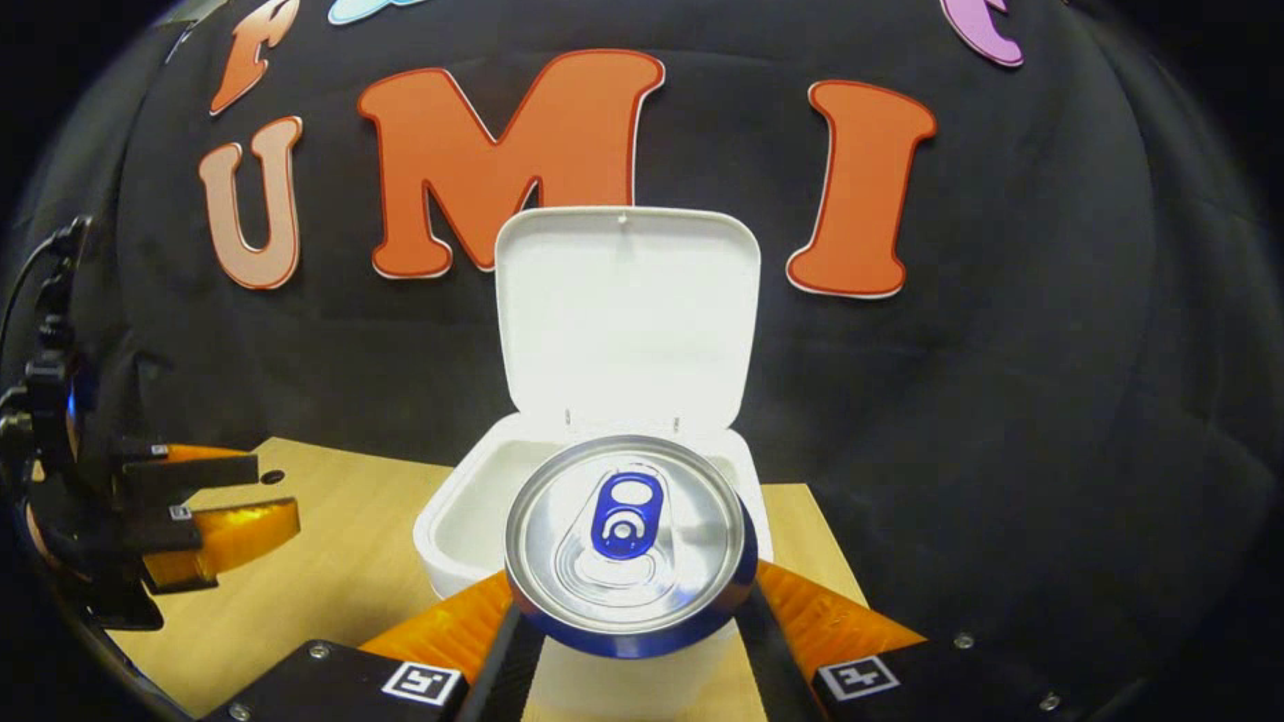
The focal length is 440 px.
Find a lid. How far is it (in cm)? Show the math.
Location: (626, 279)
Endpoints: (498, 308), (752, 324)
Apparent span = sqrt((752 - 498)**2 + (324 - 308)**2) = 255 px
Real span ~ 18.3 cm
Distance = focal length * real span / apparent span = 440 * 18.3 / 255 = 31.6 cm
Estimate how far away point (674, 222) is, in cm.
26.8
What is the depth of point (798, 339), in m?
0.51
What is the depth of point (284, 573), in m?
0.38
